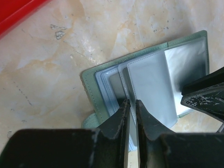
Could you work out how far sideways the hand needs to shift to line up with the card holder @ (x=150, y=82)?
Just about 2.0 centimeters right.
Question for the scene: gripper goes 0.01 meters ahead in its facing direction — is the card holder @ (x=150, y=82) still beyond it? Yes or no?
yes
